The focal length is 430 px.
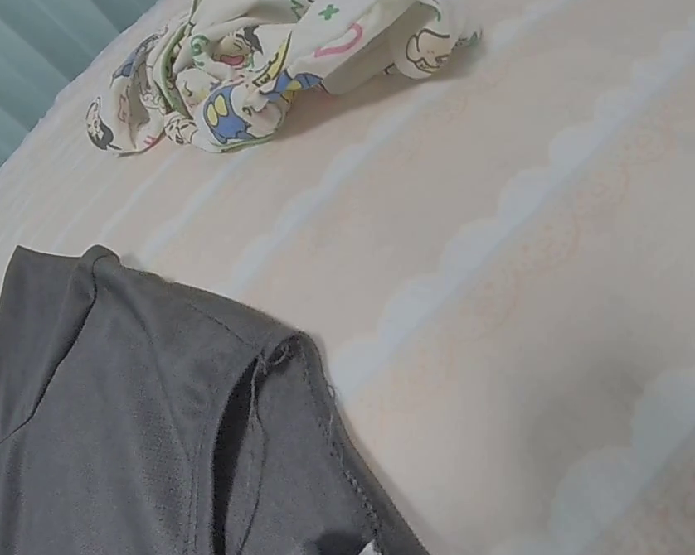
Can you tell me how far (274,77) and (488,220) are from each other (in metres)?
0.113

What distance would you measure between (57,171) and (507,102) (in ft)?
1.676

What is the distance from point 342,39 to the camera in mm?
176

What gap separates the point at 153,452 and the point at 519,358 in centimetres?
13.3

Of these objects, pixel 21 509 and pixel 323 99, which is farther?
pixel 323 99

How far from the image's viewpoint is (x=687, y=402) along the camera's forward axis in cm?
8.9

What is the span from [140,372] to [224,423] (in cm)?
6.3

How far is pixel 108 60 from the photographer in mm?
777

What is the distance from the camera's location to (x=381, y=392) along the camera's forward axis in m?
0.126

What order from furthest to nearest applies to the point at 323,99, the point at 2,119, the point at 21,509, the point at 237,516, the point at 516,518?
the point at 2,119, the point at 323,99, the point at 21,509, the point at 237,516, the point at 516,518

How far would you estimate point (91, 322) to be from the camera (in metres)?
0.206

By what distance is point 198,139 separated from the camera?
270 mm

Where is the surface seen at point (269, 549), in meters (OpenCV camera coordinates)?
(-0.023, 0.079, 0.108)

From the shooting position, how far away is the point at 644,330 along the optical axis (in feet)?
0.342

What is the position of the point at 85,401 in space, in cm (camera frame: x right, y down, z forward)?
(-12.6, 5.4, 17.8)

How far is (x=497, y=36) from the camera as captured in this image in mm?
211

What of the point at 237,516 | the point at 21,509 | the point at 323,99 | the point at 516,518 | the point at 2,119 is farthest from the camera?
the point at 2,119

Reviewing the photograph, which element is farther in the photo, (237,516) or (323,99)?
(323,99)

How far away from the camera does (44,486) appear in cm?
16.2

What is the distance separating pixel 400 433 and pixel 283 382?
0.044 m

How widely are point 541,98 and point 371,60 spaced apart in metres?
0.088

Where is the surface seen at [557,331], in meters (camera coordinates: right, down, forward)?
(0.059, 0.013, 0.115)

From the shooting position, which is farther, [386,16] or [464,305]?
[386,16]
